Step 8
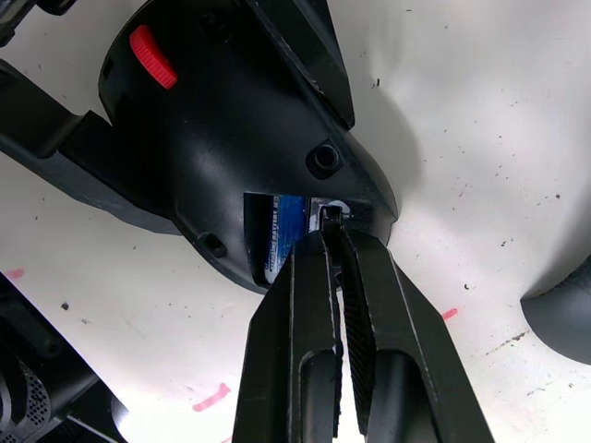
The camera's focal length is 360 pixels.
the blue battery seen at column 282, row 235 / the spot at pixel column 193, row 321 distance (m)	0.062
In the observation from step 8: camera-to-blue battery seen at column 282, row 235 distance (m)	0.111
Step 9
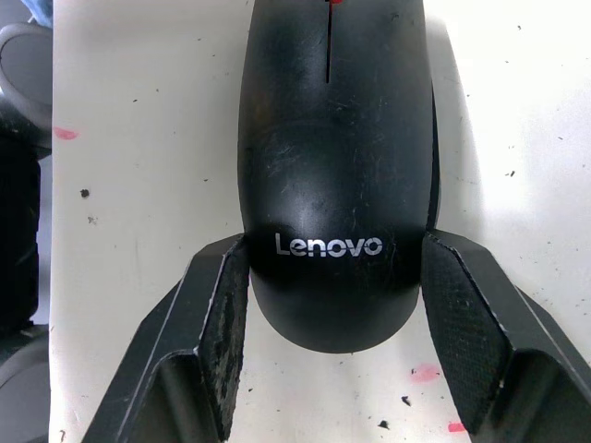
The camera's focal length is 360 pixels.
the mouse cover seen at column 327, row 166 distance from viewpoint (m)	0.086
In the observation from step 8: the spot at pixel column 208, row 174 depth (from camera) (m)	0.098
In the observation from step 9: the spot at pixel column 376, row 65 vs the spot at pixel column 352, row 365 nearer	spot at pixel column 376, row 65
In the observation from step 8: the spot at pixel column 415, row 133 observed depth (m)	0.114
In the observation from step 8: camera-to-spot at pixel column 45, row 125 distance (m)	0.092
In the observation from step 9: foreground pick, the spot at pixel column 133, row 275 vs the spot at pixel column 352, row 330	spot at pixel column 352, row 330
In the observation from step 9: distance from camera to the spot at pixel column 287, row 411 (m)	0.119
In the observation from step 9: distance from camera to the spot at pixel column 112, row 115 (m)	0.135
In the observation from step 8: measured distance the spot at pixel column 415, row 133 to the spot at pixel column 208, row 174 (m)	0.065
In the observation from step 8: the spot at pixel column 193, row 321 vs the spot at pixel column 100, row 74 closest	spot at pixel column 100, row 74
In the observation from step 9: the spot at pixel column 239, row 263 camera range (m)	0.085
